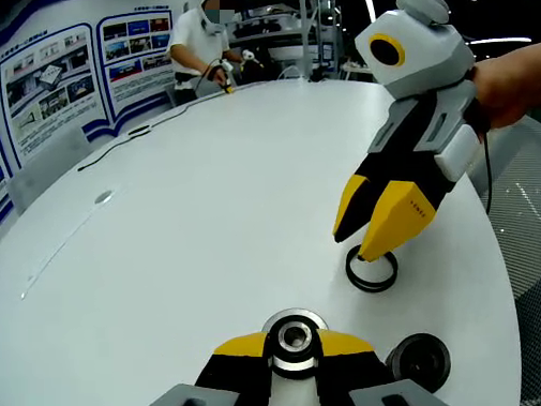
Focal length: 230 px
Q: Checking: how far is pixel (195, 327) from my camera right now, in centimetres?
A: 14.3 centimetres.
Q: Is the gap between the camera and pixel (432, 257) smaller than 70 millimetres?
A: no
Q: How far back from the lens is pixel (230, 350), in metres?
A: Depth: 0.077 metres.
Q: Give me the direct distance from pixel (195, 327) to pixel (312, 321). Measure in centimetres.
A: ~8.7 centimetres
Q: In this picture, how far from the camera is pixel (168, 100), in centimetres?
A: Somewhere near 222.0 centimetres.
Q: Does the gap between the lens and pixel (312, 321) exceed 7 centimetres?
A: yes
